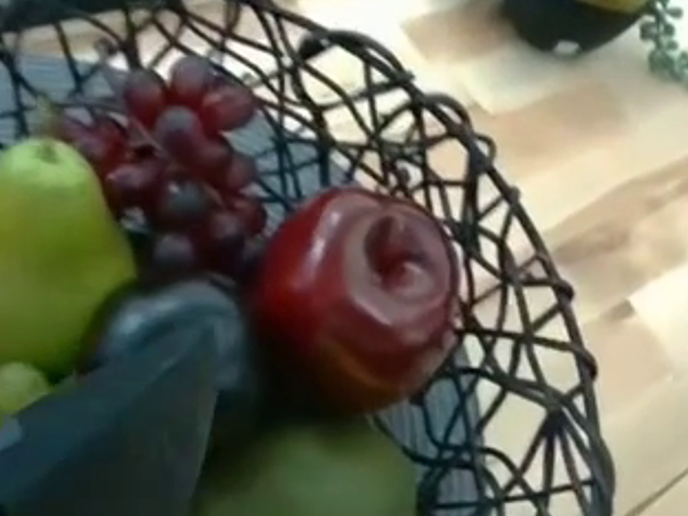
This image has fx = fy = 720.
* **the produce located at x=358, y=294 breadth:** 70 millimeters
